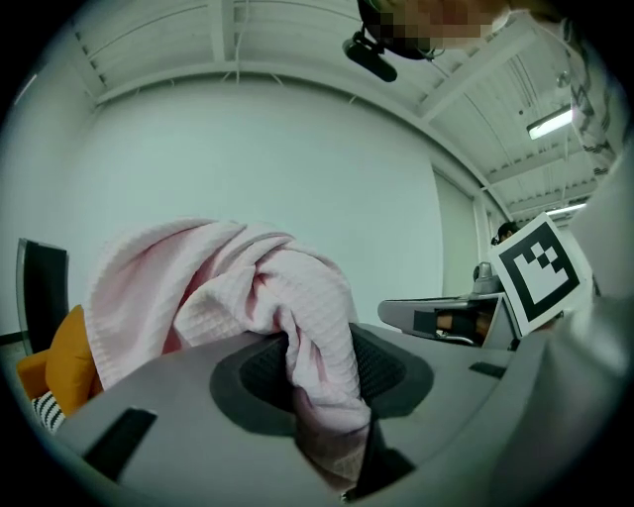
* **point [390, 253] z distance from camera:** 0.945m.
* **which nearer the pink cloth located at [318, 337] or point [255, 220]:** The pink cloth located at [318, 337].
